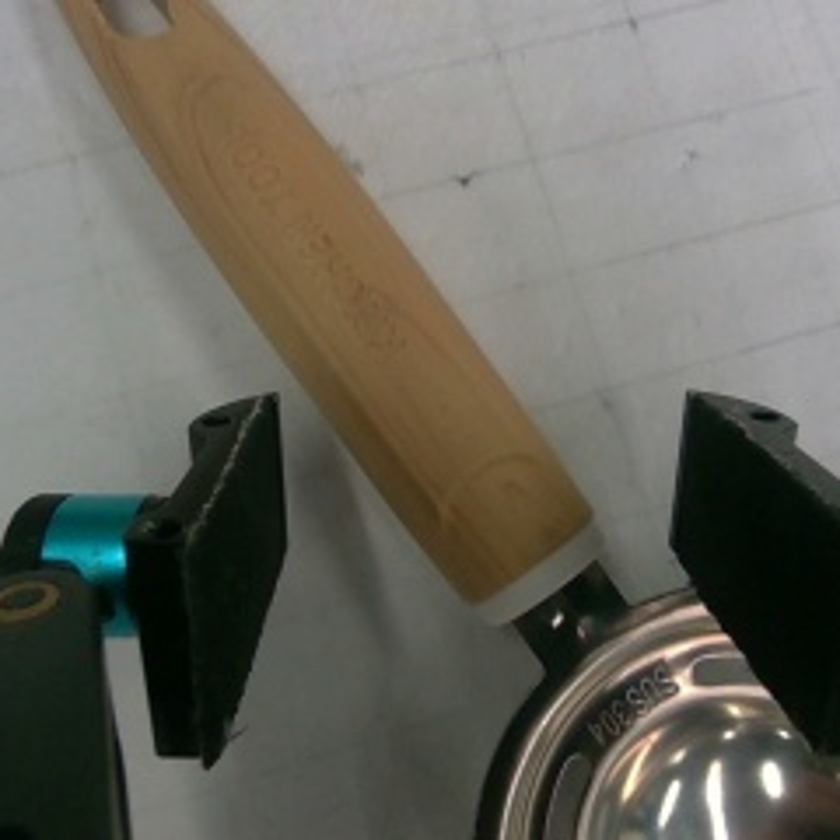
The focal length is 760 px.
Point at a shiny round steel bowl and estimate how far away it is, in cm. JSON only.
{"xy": [691, 750], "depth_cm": 9.7}
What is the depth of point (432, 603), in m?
0.112
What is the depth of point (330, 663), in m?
0.110
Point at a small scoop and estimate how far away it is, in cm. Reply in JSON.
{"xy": [484, 526], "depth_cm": 9.4}
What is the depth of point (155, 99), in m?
0.105
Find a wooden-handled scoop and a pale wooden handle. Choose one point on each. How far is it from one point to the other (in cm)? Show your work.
Wooden-handled scoop: pixel (397, 351), depth ≈ 9.8 cm
Pale wooden handle: pixel (337, 299), depth ≈ 9.9 cm
Gap in the image plane ≈ 1.0 cm
Depth gap = 9.9 - 9.8 = 0.1 cm
Straight-line distance = √(gap in the image plane² + depth gap²) = √(1.0² + 0.1²) = 1.0 cm
